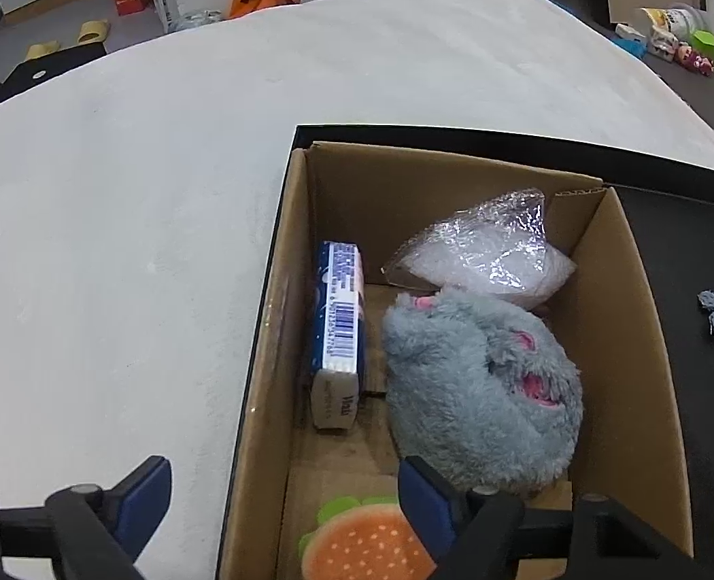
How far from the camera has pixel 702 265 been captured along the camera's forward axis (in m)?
0.291

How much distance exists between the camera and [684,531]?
4.65 inches

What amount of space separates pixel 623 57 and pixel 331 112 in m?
0.338

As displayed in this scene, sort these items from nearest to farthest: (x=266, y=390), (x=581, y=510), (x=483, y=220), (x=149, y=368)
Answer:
(x=581, y=510) < (x=266, y=390) < (x=483, y=220) < (x=149, y=368)

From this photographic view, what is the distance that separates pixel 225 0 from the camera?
3.874ft

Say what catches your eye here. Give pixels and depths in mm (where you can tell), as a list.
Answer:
- white blanket (54,245): 305 mm
- blue tissue pack (340,334): 185 mm
- clear plastic bag (489,252)
- burger plush (360,558): 155 mm
- cardboard box (632,327): 174 mm
- grey plush (483,395): 170 mm

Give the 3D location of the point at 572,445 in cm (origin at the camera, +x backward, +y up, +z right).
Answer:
(-17.9, -5.7, 8.6)

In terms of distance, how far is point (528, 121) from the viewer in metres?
0.380

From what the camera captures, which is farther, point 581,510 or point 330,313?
point 330,313

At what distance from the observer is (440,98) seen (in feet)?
1.301

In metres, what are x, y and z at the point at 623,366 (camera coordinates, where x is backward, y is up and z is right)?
(-0.177, -0.026, 0.105)

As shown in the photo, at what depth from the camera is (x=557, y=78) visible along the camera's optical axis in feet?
1.398

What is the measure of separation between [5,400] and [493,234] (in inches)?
10.66

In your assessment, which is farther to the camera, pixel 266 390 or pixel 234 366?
pixel 234 366

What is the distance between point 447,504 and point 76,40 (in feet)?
6.264

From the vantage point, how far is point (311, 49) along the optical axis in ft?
1.487

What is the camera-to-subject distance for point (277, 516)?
0.582 feet

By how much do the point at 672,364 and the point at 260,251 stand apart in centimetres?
25.3
